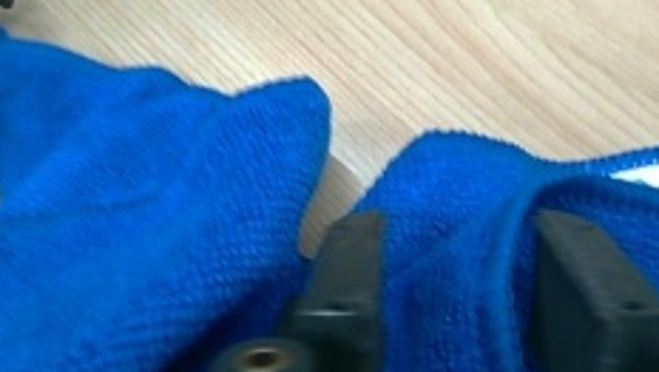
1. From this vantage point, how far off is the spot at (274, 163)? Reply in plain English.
The estimated depth of the spot at (274, 163) from the camera is 0.103 metres.
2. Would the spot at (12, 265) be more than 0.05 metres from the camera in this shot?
yes
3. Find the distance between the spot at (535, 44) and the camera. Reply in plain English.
The spot at (535, 44) is at a depth of 0.172 metres.
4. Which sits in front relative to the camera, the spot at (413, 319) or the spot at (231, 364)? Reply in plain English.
In the depth comparison of the spot at (413, 319) and the spot at (231, 364), the closer one is the spot at (231, 364).
